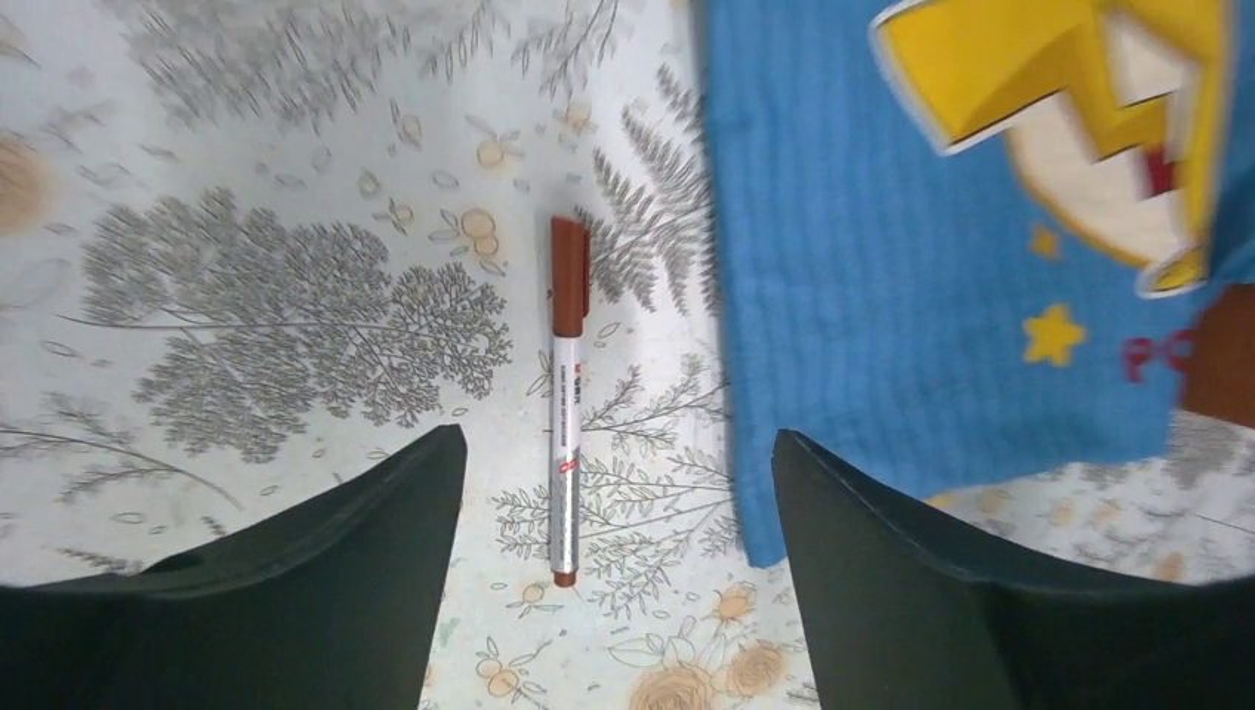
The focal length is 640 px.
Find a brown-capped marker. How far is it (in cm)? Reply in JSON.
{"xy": [564, 400], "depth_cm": 23.3}
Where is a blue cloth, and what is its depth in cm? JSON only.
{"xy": [919, 266], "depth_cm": 25.4}
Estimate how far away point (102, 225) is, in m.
0.193
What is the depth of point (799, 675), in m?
0.300
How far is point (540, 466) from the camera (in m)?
0.245
